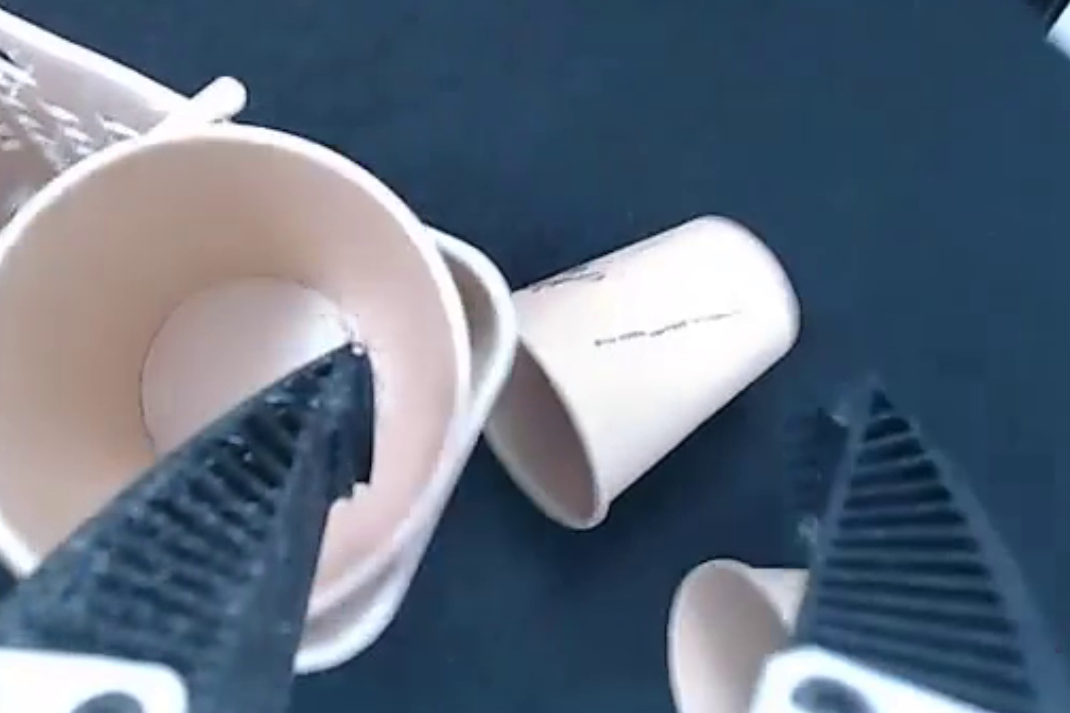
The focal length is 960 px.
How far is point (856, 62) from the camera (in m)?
0.366
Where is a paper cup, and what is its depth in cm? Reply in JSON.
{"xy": [648, 336], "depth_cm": 27.0}
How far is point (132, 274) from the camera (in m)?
0.185
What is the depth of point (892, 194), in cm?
36.1
